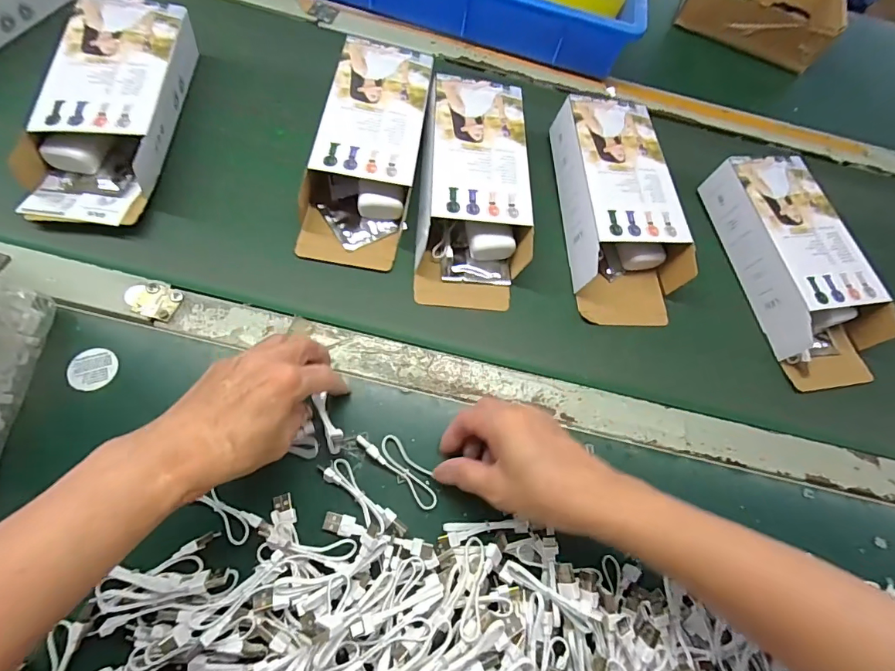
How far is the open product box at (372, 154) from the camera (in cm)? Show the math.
Opposite edges: (384, 43), (338, 264)
Actual size ≈ 23.5 cm
Size in pixels = √((384 - 338)² + (264 - 43)²) = 226 px
Focal length ≈ 440 px
Distance from the camera = focal length · actual size / size in pixels = 440 · 23.5 / 226 = 45.8 cm
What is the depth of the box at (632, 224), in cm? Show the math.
Opposite edges: (608, 99), (643, 326)
Actual size ≈ 24.8 cm
Size in pixels = √((643 - 608)² + (326 - 99)²) = 230 px
Distance from the camera = focal length · actual size / size in pixels = 440 · 24.8 / 230 = 47.4 cm
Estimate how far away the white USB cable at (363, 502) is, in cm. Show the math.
Opposite edges: (332, 461), (401, 536)
Actual size ≈ 7.6 cm
Size in pixels = √((401 - 332)² + (536 - 461)²) = 102 px
Distance from the camera = focal length · actual size / size in pixels = 440 · 7.6 / 102 = 32.8 cm
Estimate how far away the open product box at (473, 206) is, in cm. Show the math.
Opposite edges: (484, 79), (467, 308)
Actual size ≈ 23.8 cm
Size in pixels = √((484 - 467)² + (308 - 79)²) = 230 px
Distance from the camera = focal length · actual size / size in pixels = 440 · 23.8 / 230 = 45.5 cm
